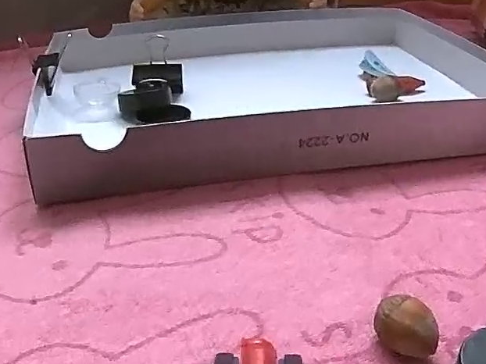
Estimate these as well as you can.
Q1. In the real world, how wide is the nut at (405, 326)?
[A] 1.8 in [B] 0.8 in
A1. B

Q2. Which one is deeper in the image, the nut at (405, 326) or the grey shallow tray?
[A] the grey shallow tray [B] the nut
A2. A

